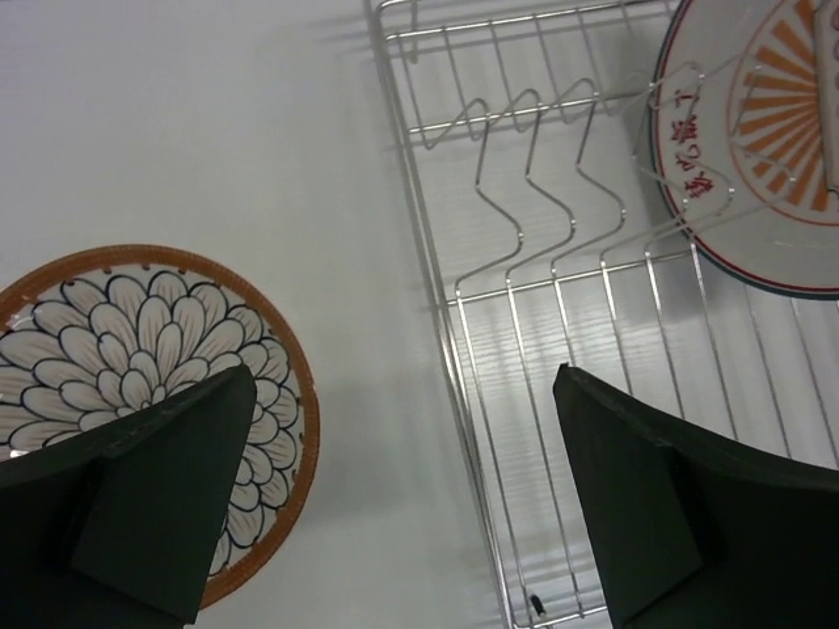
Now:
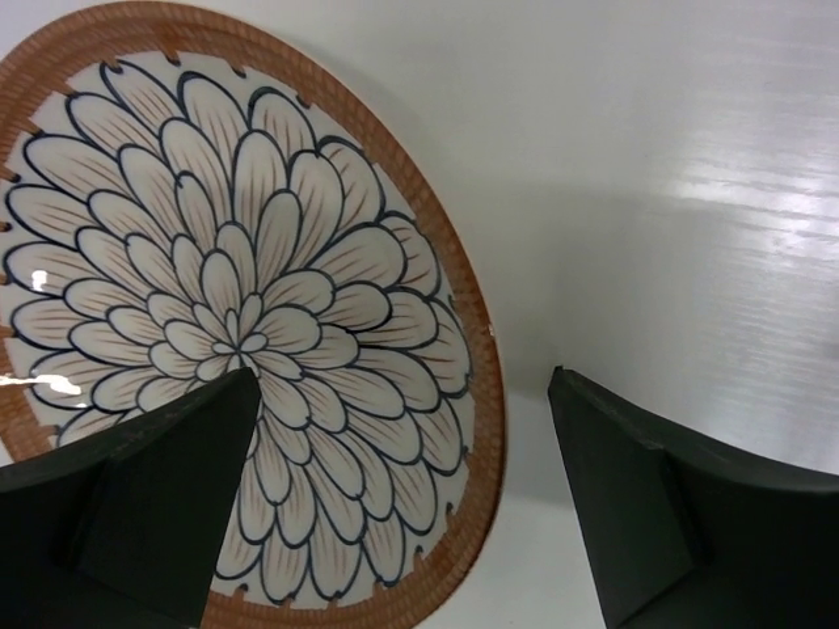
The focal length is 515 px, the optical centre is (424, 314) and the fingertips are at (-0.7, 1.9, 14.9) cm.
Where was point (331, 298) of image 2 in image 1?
[207, 369]
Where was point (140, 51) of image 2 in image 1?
[89, 271]
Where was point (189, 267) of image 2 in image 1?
[111, 387]
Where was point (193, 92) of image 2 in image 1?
[115, 285]
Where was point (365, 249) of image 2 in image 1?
[221, 335]
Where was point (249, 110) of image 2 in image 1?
[149, 286]
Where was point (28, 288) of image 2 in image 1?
out of view
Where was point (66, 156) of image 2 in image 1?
[24, 342]
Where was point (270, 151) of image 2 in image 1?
[160, 304]
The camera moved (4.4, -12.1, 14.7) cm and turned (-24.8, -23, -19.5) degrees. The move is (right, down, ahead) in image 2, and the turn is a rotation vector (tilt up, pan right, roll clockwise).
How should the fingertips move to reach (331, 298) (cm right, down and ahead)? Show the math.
Match in image 1: (207, 369)
Lens distortion: small
With the camera's turn undone = (207, 369) rotated by (24.8, 23, 19.5) degrees = (451, 104)
Shift in y = 104 - 298 = -194 px
Pixels from centre = 104 - 314 = -210 px
Depth = (focal length · move down - pixels from centre · move ahead) / shift = (515 · (-12.1) - (-210) · 14.7) / (-194) = (-6231.5 - (-3087)) / (-194) = -3144.5 / (-194) = 16.2 cm
Right of the camera = (x - centre x) · depth / focal length = (331 - 424) · 16.2 / 515 = -2.9 cm
Down from the camera = (y - centre y) · depth / focal length = (298 - 314) · 16.2 / 515 = -0.5 cm
Offset = (right, down, depth) - fingertips = (-2.9, -0.5, 16.2) - (-0.7, 1.9, 14.9) = (-2.2, -2.4, 1.3) cm
If I closed now, would that point be between the fingertips? no
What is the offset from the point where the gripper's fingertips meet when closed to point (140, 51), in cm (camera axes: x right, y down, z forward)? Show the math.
Match in image 1: (89, 271)
Lens distortion: small
With the camera's turn undone = (89, 271) rotated by (24.8, 23, 19.5) degrees = (371, -32)
Shift in x = 371 - 140 = 231 px
Pixels from centre = 371 - 424 = -53 px
Depth = (focal length · move right - pixels from centre · move ahead) / shift = (515 · 4.4 - (-53) · 14.7) / 231 = (2266 - (-779.1)) / 231 = 3045.1 / 231 = 13.2 cm
Right of the camera = (x - centre x) · depth / focal length = (140 - 424) · 13.2 / 515 = -7.3 cm
Down from the camera = (y - centre y) · depth / focal length = (51 - 314) · 13.2 / 515 = -6.7 cm
Offset = (right, down, depth) - fingertips = (-7.3, -6.7, 13.2) - (-0.7, 1.9, 14.9) = (-6.6, -8.6, -1.7) cm
If I closed now, would that point be between the fingertips? no
